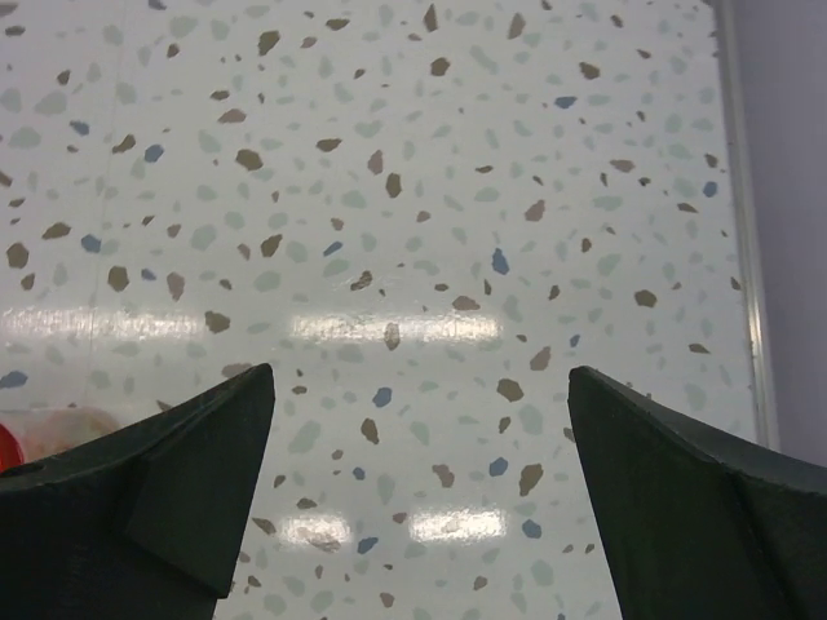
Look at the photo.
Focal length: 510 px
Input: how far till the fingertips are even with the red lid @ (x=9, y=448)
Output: 2.3 centimetres
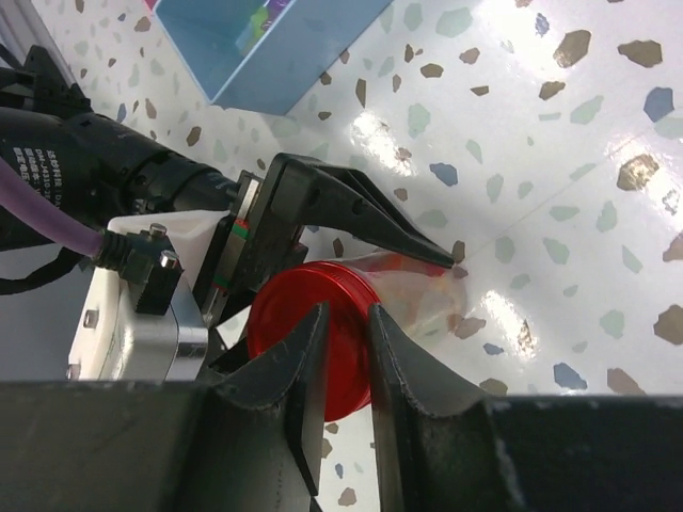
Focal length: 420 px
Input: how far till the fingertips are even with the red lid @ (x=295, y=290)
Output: 2.1 centimetres
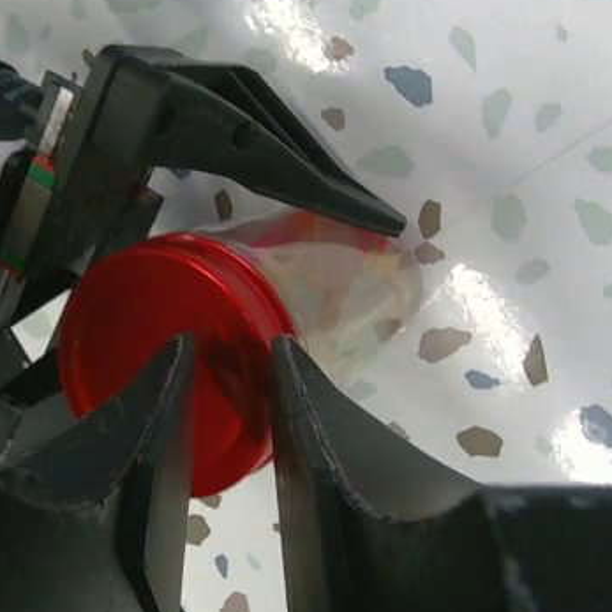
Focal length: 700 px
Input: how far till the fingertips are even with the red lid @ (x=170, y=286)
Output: 1.6 centimetres
